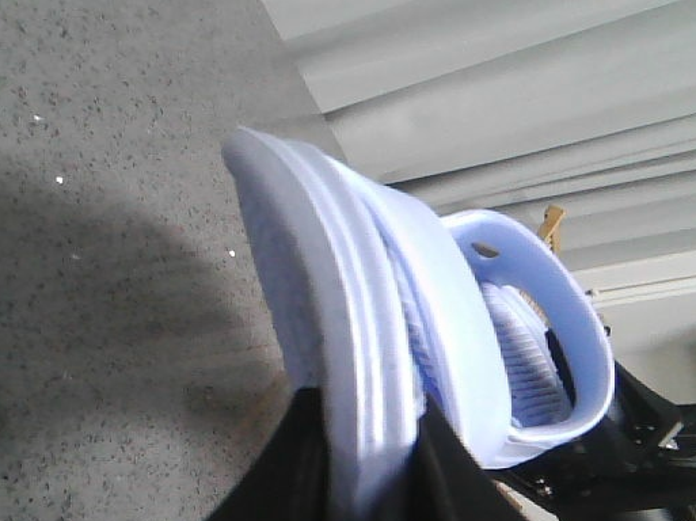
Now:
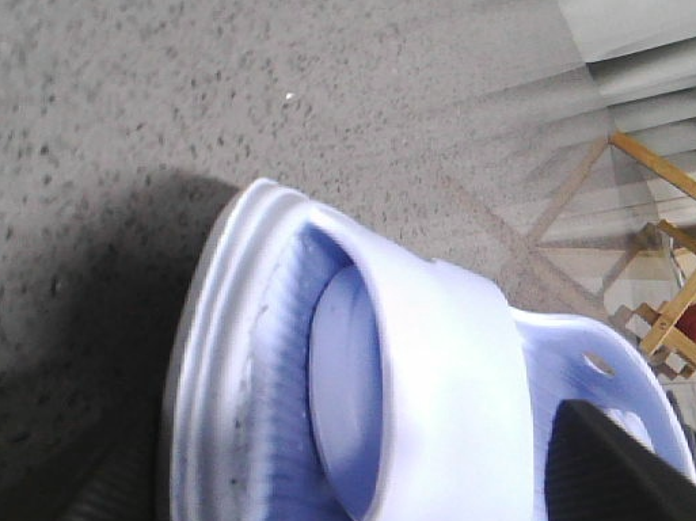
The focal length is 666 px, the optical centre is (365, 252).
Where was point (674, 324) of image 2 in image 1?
hidden
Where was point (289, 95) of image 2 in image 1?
[37, 118]
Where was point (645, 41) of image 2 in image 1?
[406, 171]
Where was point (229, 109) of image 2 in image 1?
out of view
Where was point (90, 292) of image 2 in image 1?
out of view
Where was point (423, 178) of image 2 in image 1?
[170, 220]
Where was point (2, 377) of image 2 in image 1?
out of view
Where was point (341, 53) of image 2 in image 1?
[94, 102]
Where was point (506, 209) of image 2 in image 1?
hidden
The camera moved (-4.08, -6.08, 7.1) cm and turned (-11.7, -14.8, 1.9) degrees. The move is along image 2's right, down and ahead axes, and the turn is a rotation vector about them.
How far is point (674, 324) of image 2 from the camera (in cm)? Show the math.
Match in image 1: hidden, so can't triangulate
Depth by eye ≈ 81.9 cm
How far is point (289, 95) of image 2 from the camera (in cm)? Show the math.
Match in image 1: (37, 118)
Lens distortion: small
Corrected for the turn = (37, 118) rotated by (11.7, 14.8, -1.9) degrees = (212, -5)
Shift in y = -5 − 95 = -100 px
Pixels from centre = -5 − 252 = -257 px
Depth = (focal length × move down − pixels from centre × move ahead) ÷ shift = (666 × (-6.08) − (-257) × 7.1) ÷ (-100) = (-4049.28 − (-1824.7)) ÷ (-100) = -2224.58 ÷ (-100) = 22.2 cm
